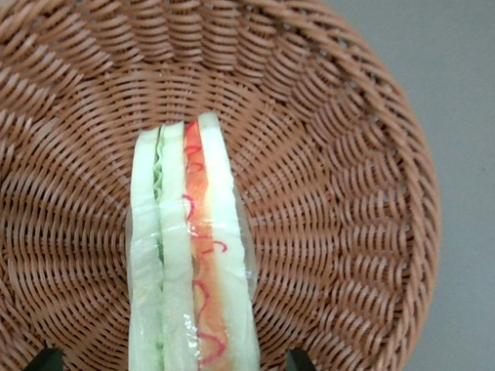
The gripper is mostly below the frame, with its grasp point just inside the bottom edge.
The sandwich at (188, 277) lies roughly 40mm from the fingertips.
